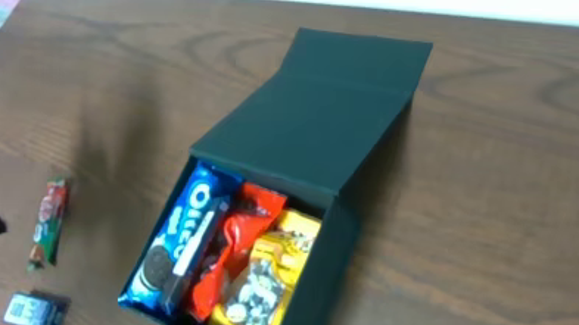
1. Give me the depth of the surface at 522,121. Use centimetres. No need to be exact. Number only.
49
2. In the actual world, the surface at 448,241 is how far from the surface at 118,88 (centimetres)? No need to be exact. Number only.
59
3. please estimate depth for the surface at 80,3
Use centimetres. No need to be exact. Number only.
98
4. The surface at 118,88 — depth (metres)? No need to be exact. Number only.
0.81
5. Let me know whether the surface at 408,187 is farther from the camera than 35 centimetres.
yes
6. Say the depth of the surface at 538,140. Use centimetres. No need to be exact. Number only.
47
